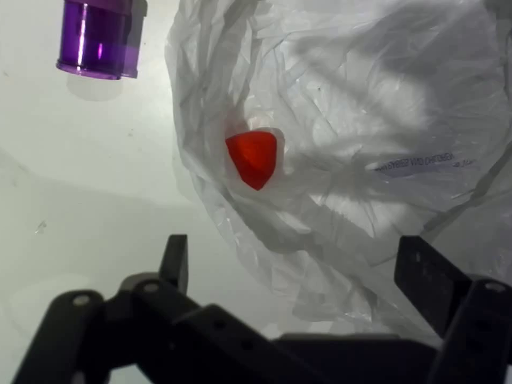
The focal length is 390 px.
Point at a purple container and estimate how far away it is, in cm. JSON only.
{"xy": [101, 22], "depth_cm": 26.7}
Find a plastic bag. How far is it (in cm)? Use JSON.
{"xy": [383, 83], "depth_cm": 27.4}
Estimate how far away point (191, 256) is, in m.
0.353
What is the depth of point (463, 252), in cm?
28.0
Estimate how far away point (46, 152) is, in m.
0.346
